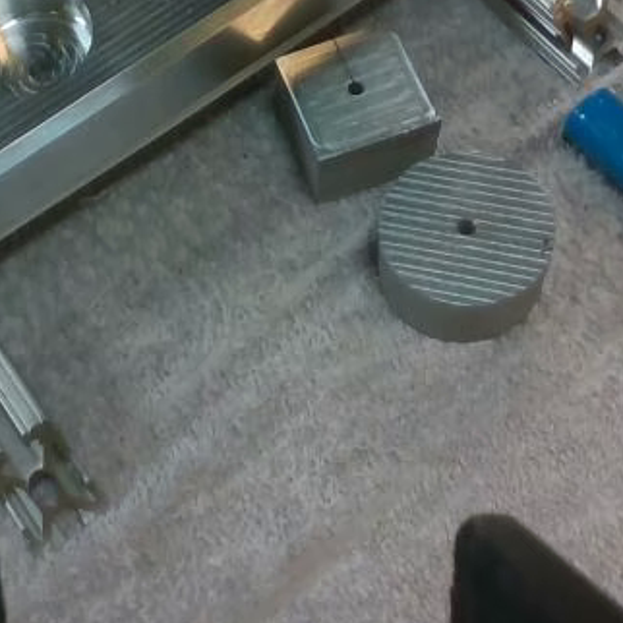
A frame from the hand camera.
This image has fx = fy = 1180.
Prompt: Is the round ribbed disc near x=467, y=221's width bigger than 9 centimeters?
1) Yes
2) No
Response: 2

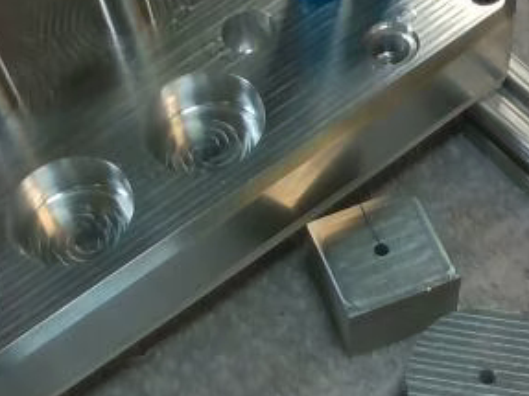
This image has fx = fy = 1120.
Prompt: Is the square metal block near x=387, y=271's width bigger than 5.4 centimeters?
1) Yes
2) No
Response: 2

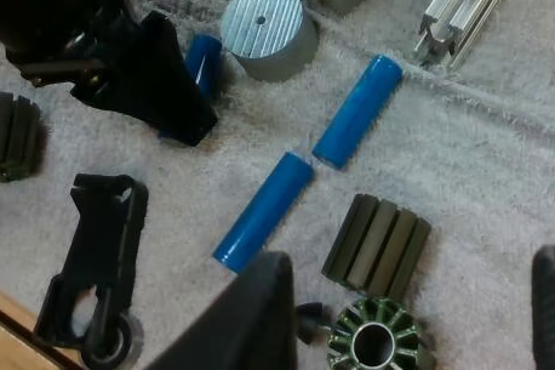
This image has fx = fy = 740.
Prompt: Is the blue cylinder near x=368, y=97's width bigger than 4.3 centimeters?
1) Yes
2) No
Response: 2

